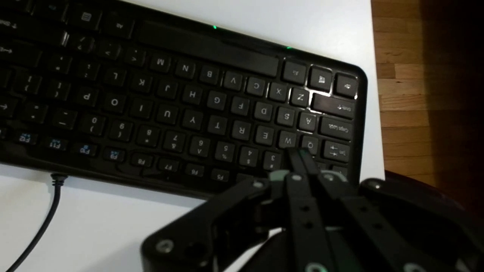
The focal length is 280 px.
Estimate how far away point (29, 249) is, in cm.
18.3
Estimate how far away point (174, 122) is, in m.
0.21
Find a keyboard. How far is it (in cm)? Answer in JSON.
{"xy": [157, 102], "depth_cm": 20.9}
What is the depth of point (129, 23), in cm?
21.1
